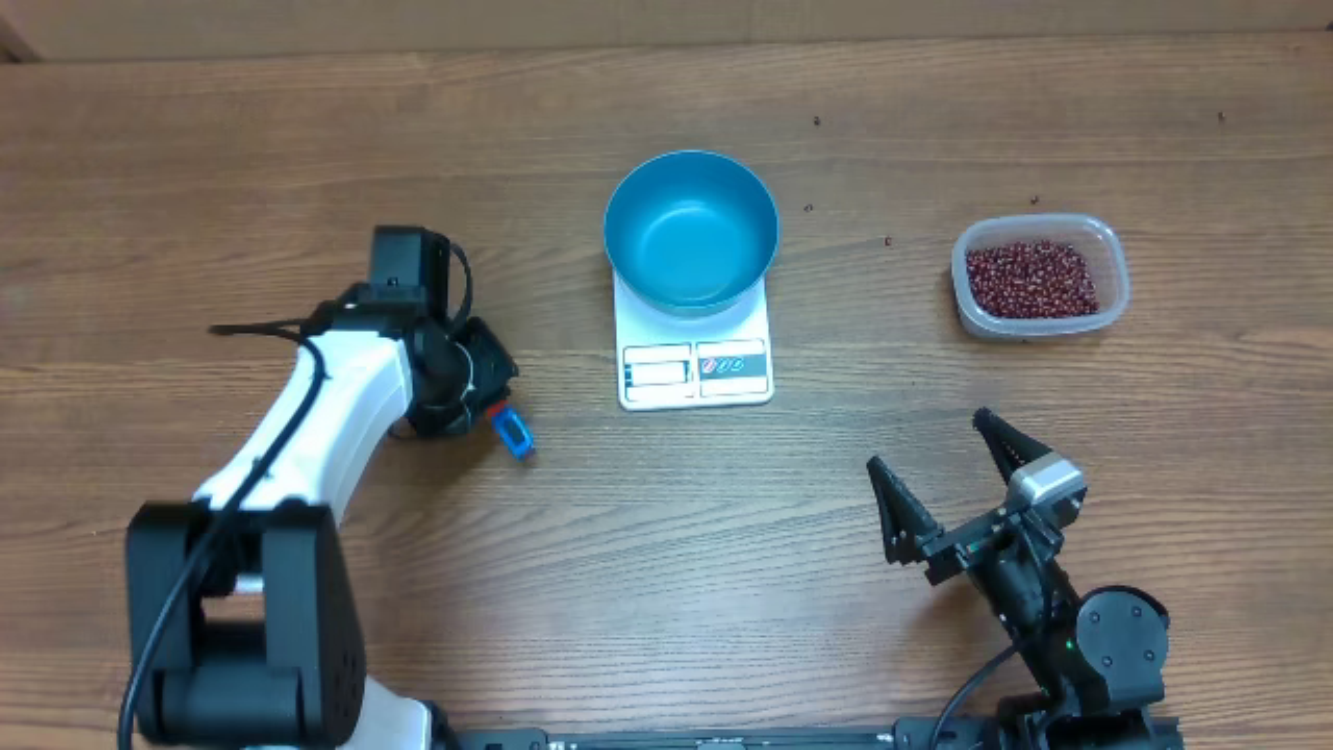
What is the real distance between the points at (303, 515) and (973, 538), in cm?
45.2
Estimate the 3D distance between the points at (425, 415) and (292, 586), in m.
0.374
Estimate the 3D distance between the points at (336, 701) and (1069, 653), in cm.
43.9
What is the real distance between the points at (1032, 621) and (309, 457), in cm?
49.7
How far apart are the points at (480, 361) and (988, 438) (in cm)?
41.9
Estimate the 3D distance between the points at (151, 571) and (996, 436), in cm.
58.8
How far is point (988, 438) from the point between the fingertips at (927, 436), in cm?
5.3
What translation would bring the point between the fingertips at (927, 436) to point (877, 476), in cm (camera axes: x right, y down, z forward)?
-4.2, 2.9, -1.5
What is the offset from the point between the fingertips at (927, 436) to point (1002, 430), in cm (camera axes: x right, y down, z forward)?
5.4, -0.5, -1.1
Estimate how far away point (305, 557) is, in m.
0.434
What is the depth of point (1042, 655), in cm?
65.9
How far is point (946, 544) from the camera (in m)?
0.670
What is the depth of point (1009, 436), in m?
0.724
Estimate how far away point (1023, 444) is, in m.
0.716
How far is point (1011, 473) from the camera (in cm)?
74.9
